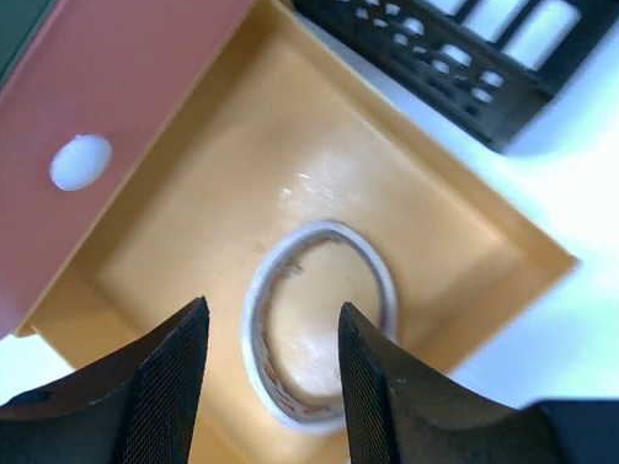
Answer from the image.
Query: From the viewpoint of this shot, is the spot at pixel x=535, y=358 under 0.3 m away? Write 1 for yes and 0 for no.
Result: 1
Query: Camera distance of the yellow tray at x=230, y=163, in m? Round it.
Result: The yellow tray at x=230, y=163 sits about 0.26 m away.
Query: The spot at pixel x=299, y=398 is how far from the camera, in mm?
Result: The spot at pixel x=299, y=398 sits about 252 mm away.
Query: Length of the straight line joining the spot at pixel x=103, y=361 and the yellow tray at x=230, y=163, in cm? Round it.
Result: I get 18 cm.
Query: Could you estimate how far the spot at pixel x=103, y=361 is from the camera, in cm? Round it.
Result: It's 9 cm away.
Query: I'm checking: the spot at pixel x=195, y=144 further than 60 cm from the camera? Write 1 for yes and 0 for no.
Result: 0
